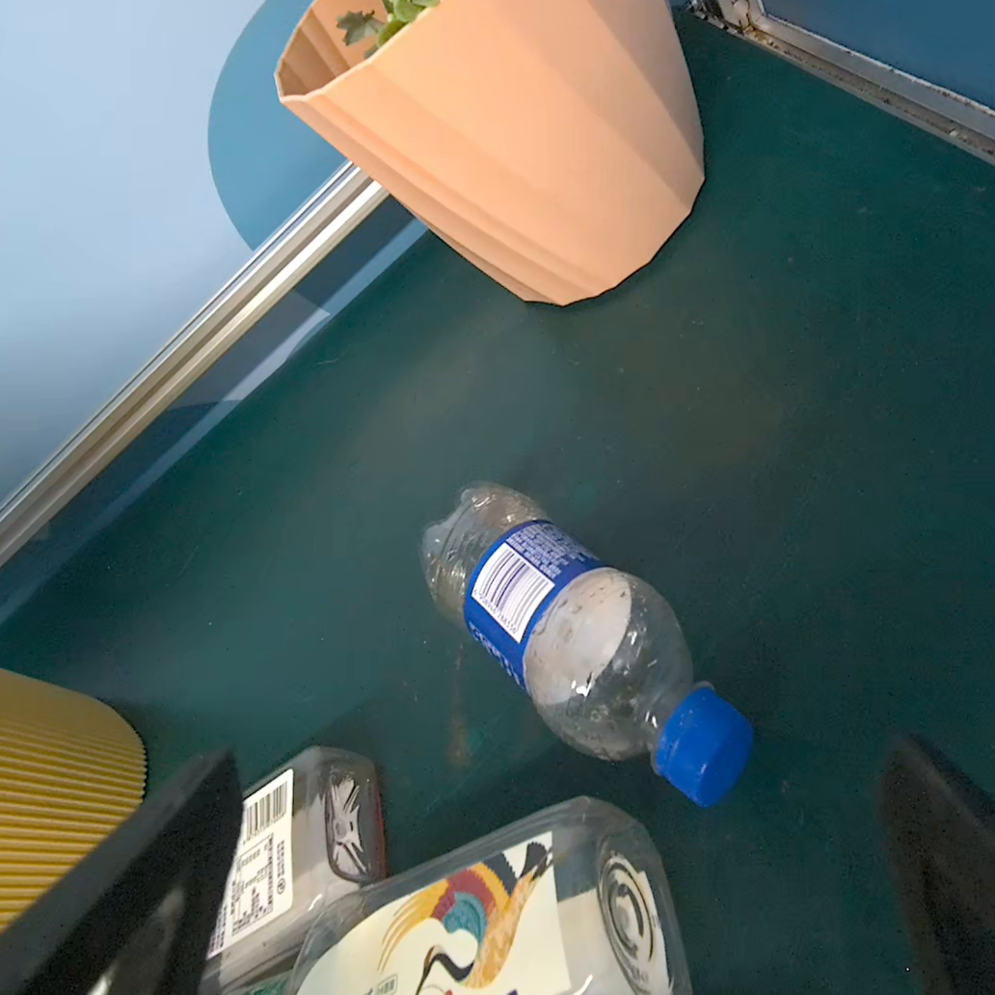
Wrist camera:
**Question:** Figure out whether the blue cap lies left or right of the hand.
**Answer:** Right, as far as I can tell.

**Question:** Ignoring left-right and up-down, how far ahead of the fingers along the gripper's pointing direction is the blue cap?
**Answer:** 7.3cm in the pointing direction.

